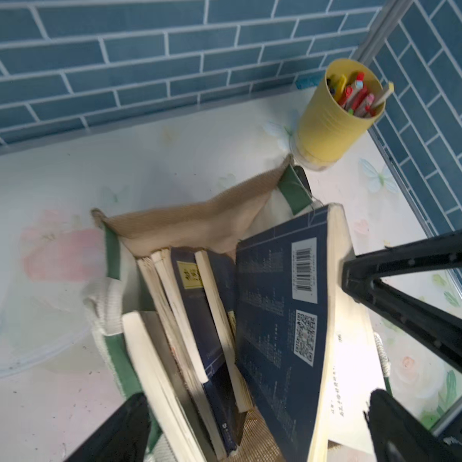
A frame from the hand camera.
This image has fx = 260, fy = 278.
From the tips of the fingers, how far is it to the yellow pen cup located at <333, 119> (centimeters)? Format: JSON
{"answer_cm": 42.0}
